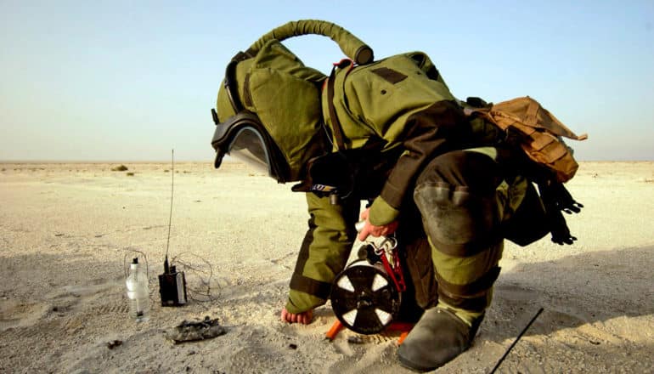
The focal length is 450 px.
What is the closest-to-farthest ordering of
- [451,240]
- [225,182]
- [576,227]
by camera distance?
[451,240] → [576,227] → [225,182]

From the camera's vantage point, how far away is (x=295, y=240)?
17.6 feet

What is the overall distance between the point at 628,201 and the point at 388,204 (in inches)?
356

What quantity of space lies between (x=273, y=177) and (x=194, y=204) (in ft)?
22.7

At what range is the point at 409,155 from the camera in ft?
7.11

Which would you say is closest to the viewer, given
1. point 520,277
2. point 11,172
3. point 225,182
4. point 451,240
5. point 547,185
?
point 451,240

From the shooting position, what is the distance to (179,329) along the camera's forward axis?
2553 millimetres

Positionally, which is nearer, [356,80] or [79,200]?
[356,80]

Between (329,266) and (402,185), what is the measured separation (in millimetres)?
912

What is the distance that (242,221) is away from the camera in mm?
6809

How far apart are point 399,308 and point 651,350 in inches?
51.0

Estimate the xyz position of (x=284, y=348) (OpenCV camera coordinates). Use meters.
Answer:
(-0.22, 0.86, 2.39)

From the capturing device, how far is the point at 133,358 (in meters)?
2.28

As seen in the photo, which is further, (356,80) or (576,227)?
(576,227)

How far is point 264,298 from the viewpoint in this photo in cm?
323

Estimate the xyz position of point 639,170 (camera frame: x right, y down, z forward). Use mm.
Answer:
(17466, -924, 25109)

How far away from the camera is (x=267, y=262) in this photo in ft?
14.2

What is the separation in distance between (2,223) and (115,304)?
165 inches

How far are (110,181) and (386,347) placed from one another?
602 inches

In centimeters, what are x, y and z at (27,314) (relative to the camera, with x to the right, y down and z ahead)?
(-190, 81, 286)

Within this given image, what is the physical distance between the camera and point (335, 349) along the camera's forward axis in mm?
2391

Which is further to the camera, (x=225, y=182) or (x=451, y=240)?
(x=225, y=182)

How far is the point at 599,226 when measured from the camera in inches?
245
